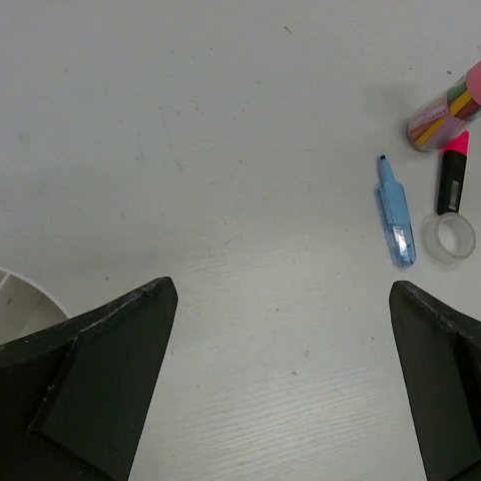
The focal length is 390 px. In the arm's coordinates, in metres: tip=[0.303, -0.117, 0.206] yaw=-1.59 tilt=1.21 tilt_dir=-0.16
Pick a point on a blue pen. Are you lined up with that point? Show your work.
Blue pen: at (390, 194)
Going straight down, the gripper lands at: (211, 329)
Error right in the picture ≈ 0.164 m
Error up in the picture ≈ 0.134 m
Picture right, in the arm's axes = (cos(yaw), sin(yaw)) = (cos(-1.59), sin(-1.59)) = (-0.019, -1.000)
Picture up, in the arm's axes = (-sin(yaw), cos(yaw)) = (1.000, -0.019)
Move = error right × picture right + error up × picture up = 0.164 × (-0.019, -1.000) + 0.134 × (1.000, -0.019) = (0.131, -0.167) m
Goal = tip + move = (0.303, -0.117) + (0.131, -0.167) = (0.434, -0.284) m
Length of the move = √(0.131² + (-0.167)²) = 0.212 m
Lined up (within 0.02 m)? 0.212 ≥ 0.02, so no
